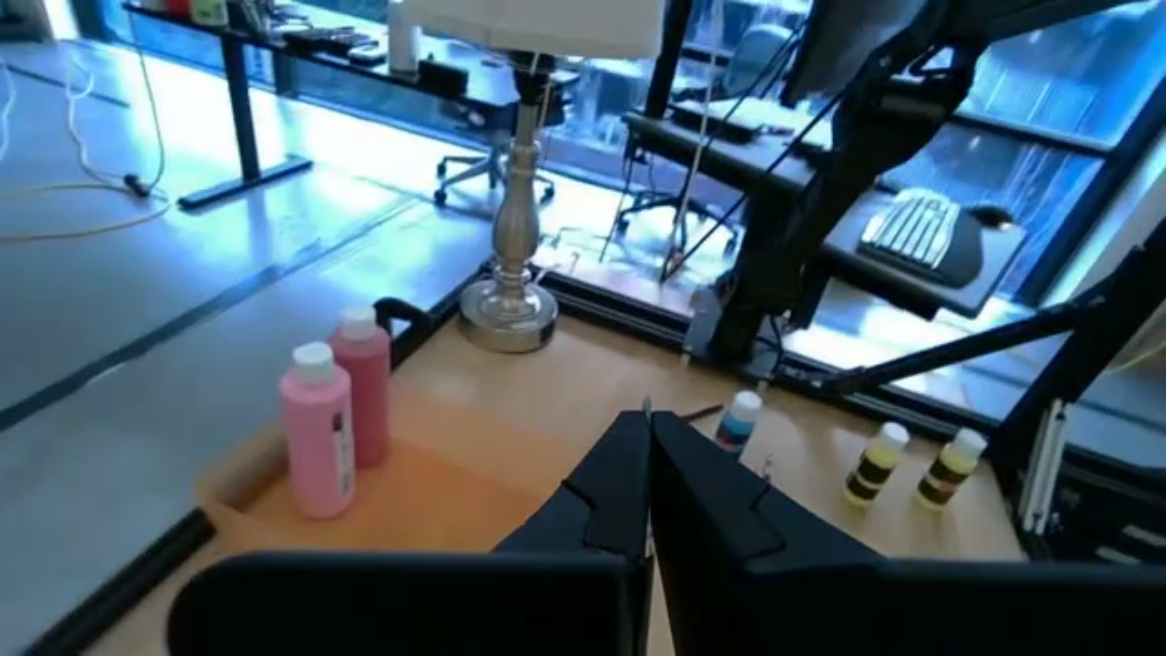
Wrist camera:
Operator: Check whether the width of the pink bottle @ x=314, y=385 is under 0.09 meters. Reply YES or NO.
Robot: YES
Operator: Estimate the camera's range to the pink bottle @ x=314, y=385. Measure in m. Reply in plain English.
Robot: I'd estimate 0.436 meters.
